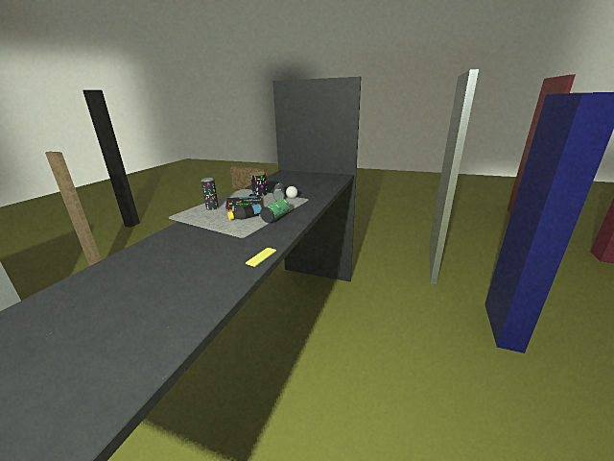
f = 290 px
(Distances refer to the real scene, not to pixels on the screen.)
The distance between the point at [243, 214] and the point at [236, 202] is 18.9 centimeters.
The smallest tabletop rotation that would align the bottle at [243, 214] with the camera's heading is 60 deg.
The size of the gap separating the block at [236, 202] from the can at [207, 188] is 3.5 centimeters.
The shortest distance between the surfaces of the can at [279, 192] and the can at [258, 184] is 3.7 centimeters.
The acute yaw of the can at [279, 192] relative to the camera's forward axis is 2 deg.
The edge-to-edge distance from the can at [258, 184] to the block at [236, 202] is 4.1 centimeters.
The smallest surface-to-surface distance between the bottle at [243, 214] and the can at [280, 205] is 1.6 centimeters.
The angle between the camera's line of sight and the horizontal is 24 deg.
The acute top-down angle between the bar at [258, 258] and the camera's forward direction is 30 deg.
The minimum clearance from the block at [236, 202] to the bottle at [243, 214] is 6.0 centimeters.
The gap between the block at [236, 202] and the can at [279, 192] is 5.7 centimeters.
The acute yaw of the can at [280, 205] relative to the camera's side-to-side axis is 63 deg.
